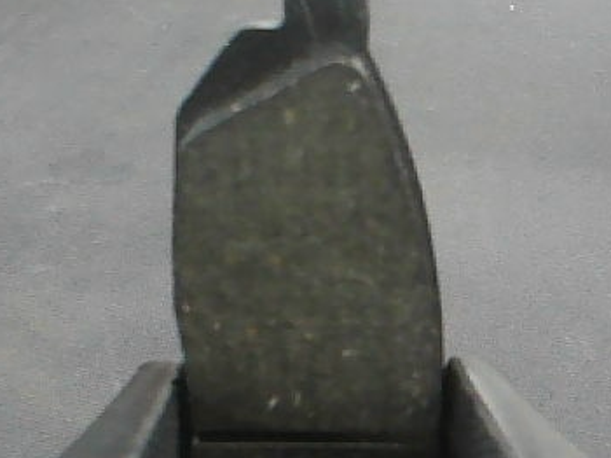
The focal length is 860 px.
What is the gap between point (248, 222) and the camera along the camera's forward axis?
0.11 meters

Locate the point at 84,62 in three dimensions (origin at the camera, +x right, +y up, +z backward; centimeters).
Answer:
(-20.3, 15.4, -79.6)

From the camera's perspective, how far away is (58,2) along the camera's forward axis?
0.90 meters

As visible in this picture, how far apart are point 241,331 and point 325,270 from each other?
0.01 metres

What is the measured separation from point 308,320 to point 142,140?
592 millimetres

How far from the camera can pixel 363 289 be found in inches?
4.44

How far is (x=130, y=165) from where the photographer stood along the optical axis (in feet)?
2.17

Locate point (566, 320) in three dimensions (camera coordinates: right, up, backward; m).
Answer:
(0.154, -0.054, -0.510)

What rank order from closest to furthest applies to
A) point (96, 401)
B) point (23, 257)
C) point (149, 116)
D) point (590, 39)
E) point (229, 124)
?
point (229, 124) < point (96, 401) < point (23, 257) < point (149, 116) < point (590, 39)

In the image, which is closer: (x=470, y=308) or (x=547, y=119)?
(x=470, y=308)

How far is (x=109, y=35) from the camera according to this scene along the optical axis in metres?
0.83

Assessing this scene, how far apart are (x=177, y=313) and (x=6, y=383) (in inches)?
16.46

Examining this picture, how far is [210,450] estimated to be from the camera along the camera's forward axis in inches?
4.53

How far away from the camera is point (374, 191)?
11.0cm

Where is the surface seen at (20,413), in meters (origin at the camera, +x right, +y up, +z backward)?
(-0.156, -0.101, -0.479)

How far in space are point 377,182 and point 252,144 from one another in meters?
0.02

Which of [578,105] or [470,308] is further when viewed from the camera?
[578,105]

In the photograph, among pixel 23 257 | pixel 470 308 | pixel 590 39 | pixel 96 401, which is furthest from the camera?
pixel 590 39

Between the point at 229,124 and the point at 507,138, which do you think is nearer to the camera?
the point at 229,124

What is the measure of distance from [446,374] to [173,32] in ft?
2.48

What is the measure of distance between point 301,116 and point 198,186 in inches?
0.63

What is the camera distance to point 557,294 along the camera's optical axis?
0.53 metres

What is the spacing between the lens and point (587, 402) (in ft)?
1.52
